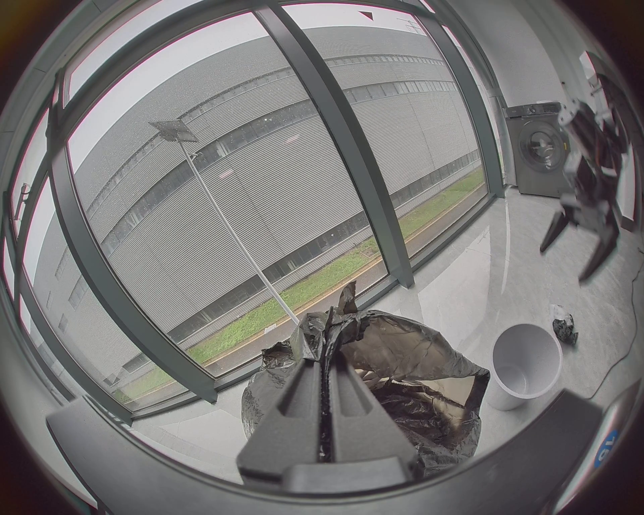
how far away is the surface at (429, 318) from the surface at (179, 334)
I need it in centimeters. ~138.1 centimeters
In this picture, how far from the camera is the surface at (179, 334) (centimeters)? ~79.1 centimeters
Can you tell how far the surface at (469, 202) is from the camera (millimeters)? ~1193 millimeters
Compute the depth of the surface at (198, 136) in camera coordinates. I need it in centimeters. ~57.0 centimeters
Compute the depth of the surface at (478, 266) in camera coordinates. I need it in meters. ~0.810 meters
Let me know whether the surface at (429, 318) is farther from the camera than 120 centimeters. no
